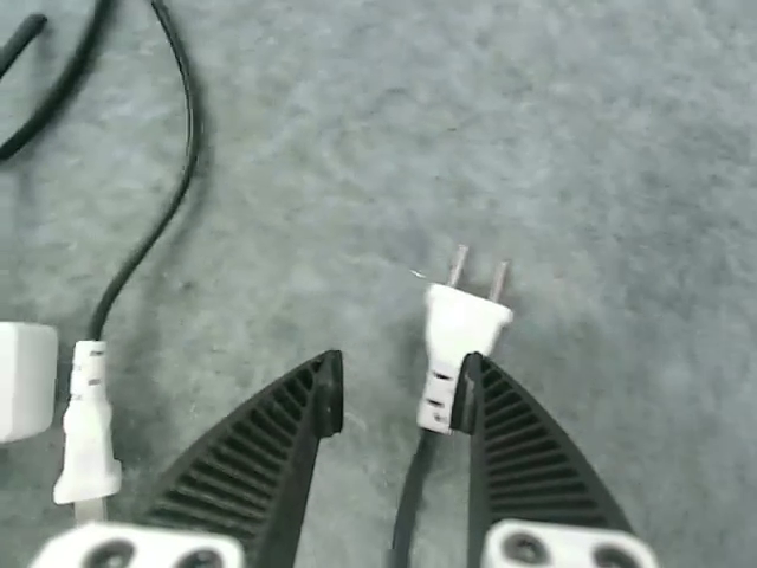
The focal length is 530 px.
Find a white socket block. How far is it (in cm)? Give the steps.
Position in the image: (20, 380)
Opposite edges: (28, 323), (28, 437)
Size in the image = 437 - 323 = 114 px
Physical size ≈ 3.0 cm
Distance = focal length · physical size / size in the image = 530 · 3.0 / 114 = 13.9 cm
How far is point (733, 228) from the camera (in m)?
0.186
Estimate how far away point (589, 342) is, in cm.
17.3
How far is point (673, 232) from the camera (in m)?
0.184
